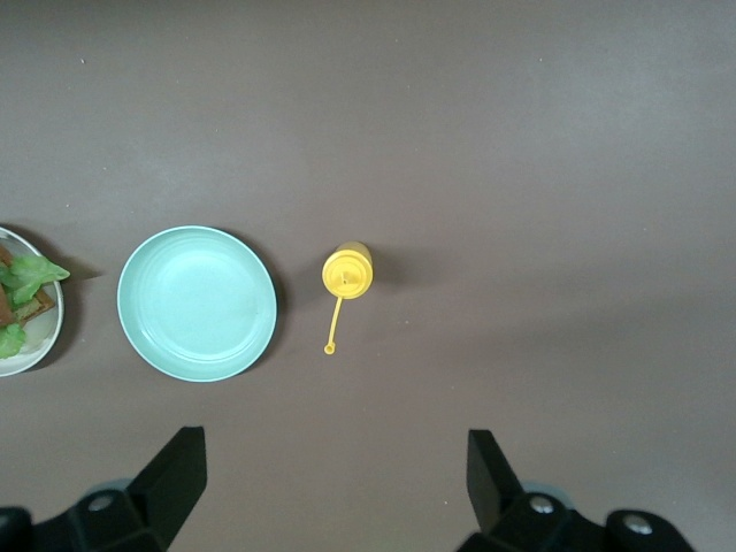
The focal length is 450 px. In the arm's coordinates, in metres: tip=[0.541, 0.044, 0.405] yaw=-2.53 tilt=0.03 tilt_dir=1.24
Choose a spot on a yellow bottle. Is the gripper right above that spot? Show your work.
Yellow bottle: pixel (349, 267)
Spot straight below the gripper: (366, 282)
Offset right in the picture ~ -0.011 m
Offset up in the picture ~ 0.036 m
Picture right, in the arm's axes = (cos(yaw), sin(yaw)) = (cos(-2.53), sin(-2.53)) = (-0.819, -0.574)
Picture up, in the arm's axes = (-sin(yaw), cos(yaw)) = (0.574, -0.819)
Move = offset right * picture right + offset up * picture up = -0.011 * (-0.819, -0.574) + 0.036 * (0.574, -0.819) = (0.030, -0.023) m
Goal = tip + move = (0.541, 0.044) + (0.030, -0.023) = (0.571, 0.021) m
Distance to move = sqrt(0.030**2 + (-0.023)**2) = 0.038 m
Lined up (within 0.02 m)? 0.038 >= 0.02, so no
